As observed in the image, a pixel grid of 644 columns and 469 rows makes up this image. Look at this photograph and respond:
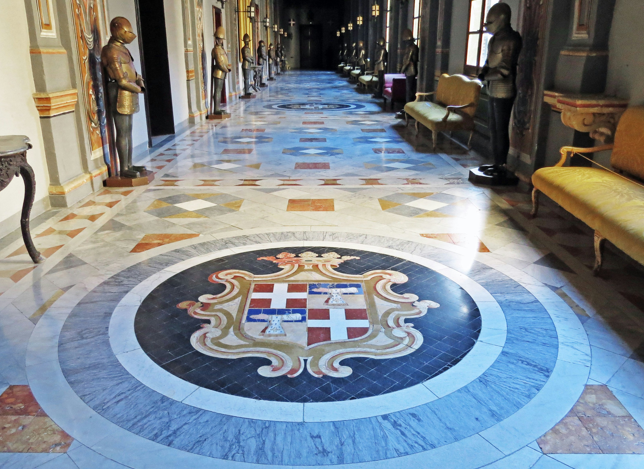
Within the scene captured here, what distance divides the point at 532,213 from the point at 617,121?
960 mm

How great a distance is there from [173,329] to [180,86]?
7.45 meters

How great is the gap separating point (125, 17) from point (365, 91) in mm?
11621

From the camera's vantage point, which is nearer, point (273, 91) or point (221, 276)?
point (221, 276)

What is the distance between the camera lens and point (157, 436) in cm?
196

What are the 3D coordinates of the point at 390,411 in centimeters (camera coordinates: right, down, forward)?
(27, 70, 211)

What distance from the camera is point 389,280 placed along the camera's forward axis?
3.30 meters

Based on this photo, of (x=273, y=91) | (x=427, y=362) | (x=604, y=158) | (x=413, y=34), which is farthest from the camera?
(x=273, y=91)

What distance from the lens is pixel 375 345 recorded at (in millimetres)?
2575

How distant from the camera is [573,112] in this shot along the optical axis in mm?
4410

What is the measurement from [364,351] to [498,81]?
4013mm

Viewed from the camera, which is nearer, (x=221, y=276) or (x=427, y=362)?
(x=427, y=362)

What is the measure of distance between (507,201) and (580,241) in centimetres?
115

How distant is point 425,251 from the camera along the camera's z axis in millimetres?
3794

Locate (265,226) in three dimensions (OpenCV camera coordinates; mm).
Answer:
(-466, -68, 4322)

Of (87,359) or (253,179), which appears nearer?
(87,359)

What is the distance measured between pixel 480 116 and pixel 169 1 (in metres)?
5.23

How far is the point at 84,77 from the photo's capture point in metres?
5.25

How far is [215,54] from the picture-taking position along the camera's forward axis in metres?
10.3

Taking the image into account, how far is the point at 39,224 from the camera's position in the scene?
14.5 feet

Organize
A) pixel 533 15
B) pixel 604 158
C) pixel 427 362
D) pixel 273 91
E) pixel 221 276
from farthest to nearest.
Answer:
pixel 273 91
pixel 533 15
pixel 604 158
pixel 221 276
pixel 427 362

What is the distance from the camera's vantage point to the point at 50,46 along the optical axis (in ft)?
15.3

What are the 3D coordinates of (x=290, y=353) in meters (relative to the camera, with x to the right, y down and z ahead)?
(-0.15, 0.56, 2.50)
